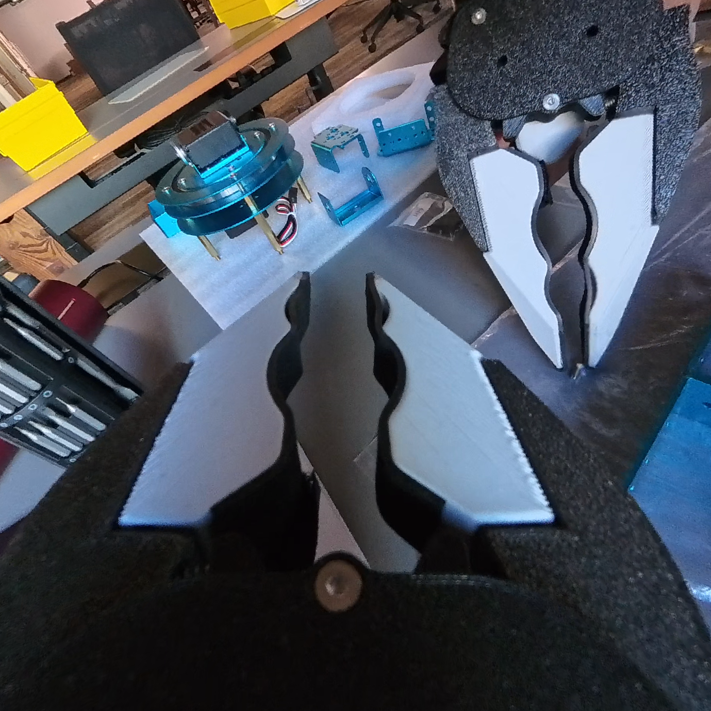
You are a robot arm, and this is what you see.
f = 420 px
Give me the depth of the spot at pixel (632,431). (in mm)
174
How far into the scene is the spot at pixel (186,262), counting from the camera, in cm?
38.9
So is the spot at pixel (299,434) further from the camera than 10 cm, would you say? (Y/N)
Y
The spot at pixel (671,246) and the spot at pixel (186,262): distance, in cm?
37.1
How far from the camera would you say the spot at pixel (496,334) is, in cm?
22.2
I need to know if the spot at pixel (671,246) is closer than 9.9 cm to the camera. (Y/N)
N
